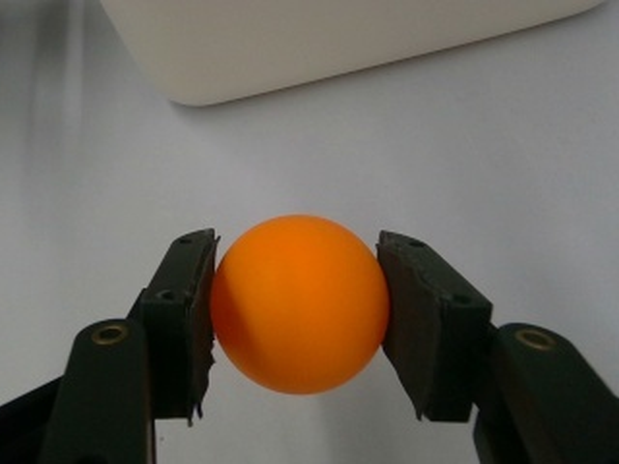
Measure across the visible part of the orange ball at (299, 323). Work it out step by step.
Physical span ≈ 3.6 cm
Edge pixels: (299, 215), (299, 393)
Span in the image = 393 - 215 = 178 px
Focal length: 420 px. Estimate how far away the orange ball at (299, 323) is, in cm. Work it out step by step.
Depth = focal length × physical span / span in the image = 420 × 3.6 / 178 = 8.5 cm
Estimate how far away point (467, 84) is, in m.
0.207
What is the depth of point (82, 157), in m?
0.222
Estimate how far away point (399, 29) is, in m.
0.186
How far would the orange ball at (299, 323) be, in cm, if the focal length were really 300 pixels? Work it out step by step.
Depth = focal length × physical span / span in the image = 300 × 3.6 / 178 = 6.1 cm
